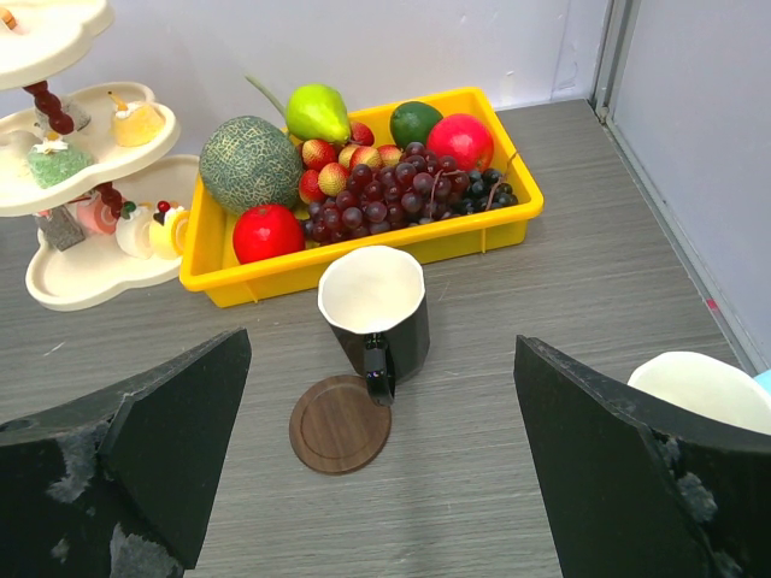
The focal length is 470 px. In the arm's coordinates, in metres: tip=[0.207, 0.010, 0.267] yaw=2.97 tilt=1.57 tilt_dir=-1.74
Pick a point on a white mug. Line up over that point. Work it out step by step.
White mug: at (700, 384)
Spot straight below the gripper: (444, 535)
Offset right in the picture ≈ 0.169 m
Offset up in the picture ≈ 0.057 m
Picture right, in the arm's axes = (cos(yaw), sin(yaw)) = (cos(2.97), sin(2.97)) = (-0.985, 0.171)
Picture up, in the arm's axes = (-sin(yaw), cos(yaw)) = (-0.171, -0.985)
Move = offset right * picture right + offset up * picture up = 0.169 * (-0.985, 0.171) + 0.057 * (-0.171, -0.985) = (-0.176, -0.027) m
Goal = tip + move = (0.207, 0.010) + (-0.176, -0.027) = (0.031, -0.017) m
Length of the move = sqrt((-0.176)^2 + (-0.027)^2) = 0.178 m
Already lined up (within 0.02 m)? 0.178 >= 0.02, so no
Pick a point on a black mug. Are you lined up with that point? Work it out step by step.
Black mug: at (374, 306)
Spot straight below the gripper: (444, 535)
Offset right in the picture ≈ -0.039 m
Offset up in the picture ≈ 0.150 m
Picture right, in the arm's axes = (cos(yaw), sin(yaw)) = (cos(2.97), sin(2.97)) = (-0.985, 0.171)
Picture up, in the arm's axes = (-sin(yaw), cos(yaw)) = (-0.171, -0.985)
Move = offset right * picture right + offset up * picture up = -0.039 * (-0.985, 0.171) + 0.150 * (-0.171, -0.985) = (0.013, -0.154) m
Goal = tip + move = (0.207, 0.010) + (0.013, -0.154) = (0.220, -0.144) m
Length of the move = sqrt(0.013^2 + (-0.154)^2) = 0.155 m
Lined up (within 0.02 m)? 0.155 >= 0.02, so no
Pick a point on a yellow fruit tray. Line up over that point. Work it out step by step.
Yellow fruit tray: at (207, 246)
Spot straight below the gripper: (444, 535)
Offset right in the picture ≈ -0.239 m
Offset up in the picture ≈ 0.290 m
Picture right, in the arm's axes = (cos(yaw), sin(yaw)) = (cos(2.97), sin(2.97)) = (-0.985, 0.171)
Picture up, in the arm's axes = (-sin(yaw), cos(yaw)) = (-0.171, -0.985)
Move = offset right * picture right + offset up * picture up = -0.239 * (-0.985, 0.171) + 0.290 * (-0.171, -0.985) = (0.186, -0.327) m
Goal = tip + move = (0.207, 0.010) + (0.186, -0.327) = (0.393, -0.317) m
Length of the move = sqrt(0.186^2 + (-0.327)^2) = 0.376 m
Already lined up (within 0.02 m)? 0.376 >= 0.02, so no
